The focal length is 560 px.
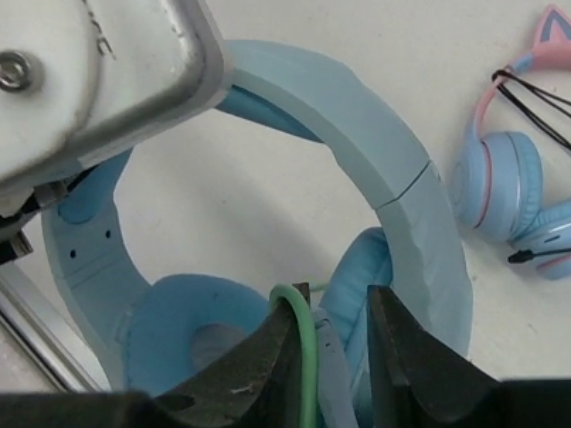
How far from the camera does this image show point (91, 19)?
71 mm

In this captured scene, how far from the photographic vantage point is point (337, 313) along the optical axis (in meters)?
0.21

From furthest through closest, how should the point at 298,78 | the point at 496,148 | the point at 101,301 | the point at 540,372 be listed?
the point at 540,372 → the point at 496,148 → the point at 101,301 → the point at 298,78

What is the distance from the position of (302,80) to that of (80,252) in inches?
5.78

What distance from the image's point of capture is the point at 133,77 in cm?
7.5

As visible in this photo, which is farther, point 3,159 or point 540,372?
point 540,372

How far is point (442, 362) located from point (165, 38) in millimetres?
63

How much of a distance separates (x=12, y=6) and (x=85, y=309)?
214 mm

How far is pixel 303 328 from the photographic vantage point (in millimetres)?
112

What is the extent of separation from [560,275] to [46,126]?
0.41 metres

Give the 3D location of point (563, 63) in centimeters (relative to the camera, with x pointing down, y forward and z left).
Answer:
(-13.1, 45.8, -24.1)

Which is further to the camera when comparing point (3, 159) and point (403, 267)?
point (403, 267)

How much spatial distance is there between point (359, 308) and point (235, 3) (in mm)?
388

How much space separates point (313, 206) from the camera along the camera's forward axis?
1.564 feet

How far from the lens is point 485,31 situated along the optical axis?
0.48 m

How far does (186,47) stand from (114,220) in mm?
221

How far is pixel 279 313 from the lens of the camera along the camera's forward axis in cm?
11.8

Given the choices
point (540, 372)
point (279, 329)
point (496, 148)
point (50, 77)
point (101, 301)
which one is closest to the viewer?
point (50, 77)

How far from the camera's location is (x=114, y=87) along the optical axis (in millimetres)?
75

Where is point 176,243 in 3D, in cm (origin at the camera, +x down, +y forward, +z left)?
(2.4, 48.3, 9.1)

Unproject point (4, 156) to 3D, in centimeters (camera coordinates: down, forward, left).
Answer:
(-0.8, 7.7, 3.7)

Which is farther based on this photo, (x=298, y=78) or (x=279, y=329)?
(x=298, y=78)

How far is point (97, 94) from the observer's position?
7.6 centimetres
